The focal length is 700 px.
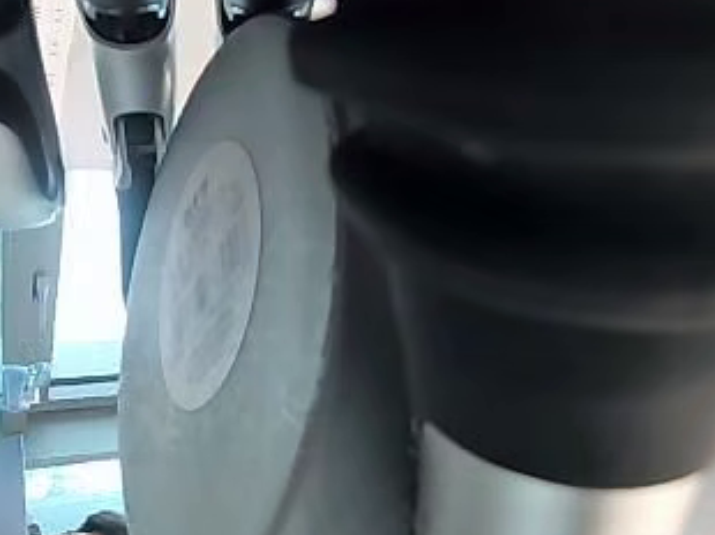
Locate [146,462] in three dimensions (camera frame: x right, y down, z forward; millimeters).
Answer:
(-37, 34, 118)

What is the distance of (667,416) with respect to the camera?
65 millimetres

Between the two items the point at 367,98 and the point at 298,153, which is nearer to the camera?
the point at 367,98

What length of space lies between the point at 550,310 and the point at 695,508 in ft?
0.216

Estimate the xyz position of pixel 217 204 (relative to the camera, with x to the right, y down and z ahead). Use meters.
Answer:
(-0.020, -0.009, 0.099)

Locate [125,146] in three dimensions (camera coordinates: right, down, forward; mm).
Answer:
(-53, -28, 153)

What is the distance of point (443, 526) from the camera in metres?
0.076

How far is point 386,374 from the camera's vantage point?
0.079 metres

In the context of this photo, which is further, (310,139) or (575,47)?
(310,139)

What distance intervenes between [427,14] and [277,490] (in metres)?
0.055

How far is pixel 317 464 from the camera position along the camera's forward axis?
0.261 feet

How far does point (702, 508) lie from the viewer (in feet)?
0.349

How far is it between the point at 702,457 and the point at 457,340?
0.026m

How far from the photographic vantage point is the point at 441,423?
2.77 inches

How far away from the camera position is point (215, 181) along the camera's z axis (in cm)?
10.0

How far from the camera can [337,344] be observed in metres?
0.076

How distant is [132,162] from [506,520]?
0.378 feet

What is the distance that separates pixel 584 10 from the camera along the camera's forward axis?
0.048 metres

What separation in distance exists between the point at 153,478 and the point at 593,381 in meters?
0.080

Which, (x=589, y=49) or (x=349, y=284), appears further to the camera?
(x=349, y=284)
